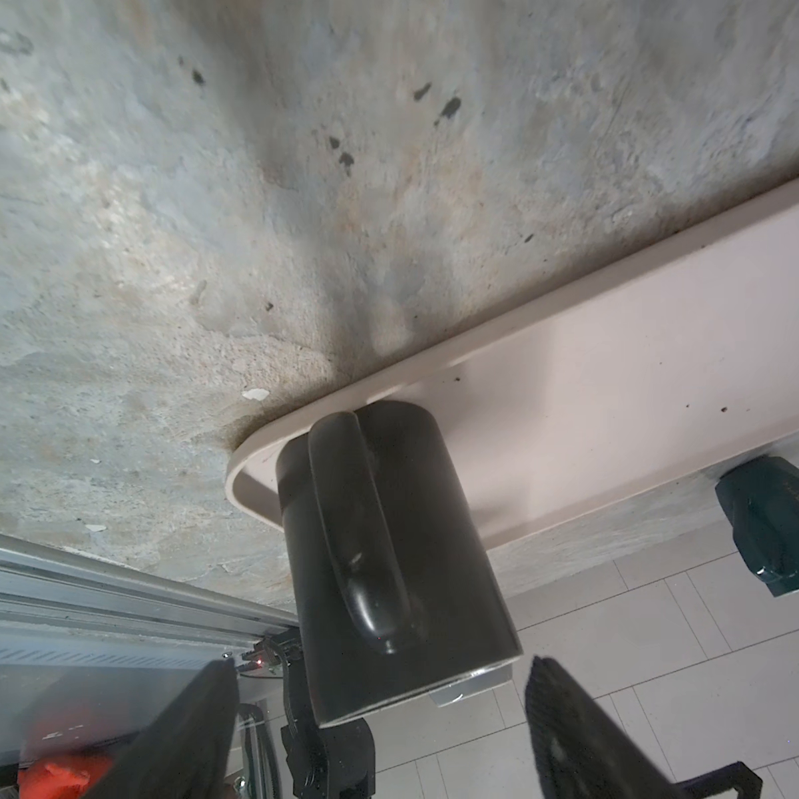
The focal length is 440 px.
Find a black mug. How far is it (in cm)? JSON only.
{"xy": [380, 611], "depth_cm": 11.2}
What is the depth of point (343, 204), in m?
0.114
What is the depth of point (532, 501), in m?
0.346
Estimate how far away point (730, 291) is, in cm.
19.1
